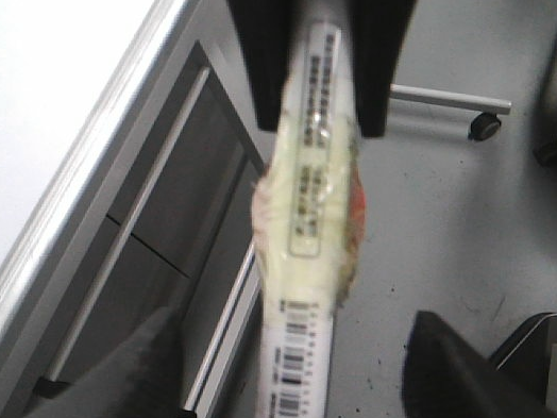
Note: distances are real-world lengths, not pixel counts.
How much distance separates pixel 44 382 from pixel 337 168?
1.193 ft

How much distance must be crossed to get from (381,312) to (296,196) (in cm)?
98.6

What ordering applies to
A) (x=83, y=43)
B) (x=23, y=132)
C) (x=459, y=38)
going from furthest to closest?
1. (x=459, y=38)
2. (x=83, y=43)
3. (x=23, y=132)

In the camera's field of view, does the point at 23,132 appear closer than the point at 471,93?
Yes

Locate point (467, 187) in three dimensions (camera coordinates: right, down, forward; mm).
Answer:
(402, -45, 1107)

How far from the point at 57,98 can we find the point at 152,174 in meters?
0.135

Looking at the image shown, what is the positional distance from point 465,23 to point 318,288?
1.364 metres

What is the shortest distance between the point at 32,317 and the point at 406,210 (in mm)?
904

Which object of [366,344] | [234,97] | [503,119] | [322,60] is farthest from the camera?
[503,119]

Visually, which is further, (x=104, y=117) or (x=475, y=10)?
(x=475, y=10)

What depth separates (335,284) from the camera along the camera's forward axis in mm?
93

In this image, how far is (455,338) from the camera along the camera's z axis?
10.0cm

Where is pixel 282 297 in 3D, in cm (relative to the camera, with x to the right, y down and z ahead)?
(0.1, 1.5, 9.2)

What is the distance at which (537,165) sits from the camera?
3.588 feet

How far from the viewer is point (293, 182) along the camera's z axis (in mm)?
93

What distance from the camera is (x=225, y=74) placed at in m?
0.513

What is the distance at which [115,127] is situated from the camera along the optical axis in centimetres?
33.6

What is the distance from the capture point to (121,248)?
42.9 centimetres

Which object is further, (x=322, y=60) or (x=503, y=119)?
(x=503, y=119)

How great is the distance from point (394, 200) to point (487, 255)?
0.218m

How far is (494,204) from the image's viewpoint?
42.45 inches

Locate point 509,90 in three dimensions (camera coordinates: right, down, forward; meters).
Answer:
(0.529, -0.270, 1.184)

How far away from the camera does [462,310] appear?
3.289ft
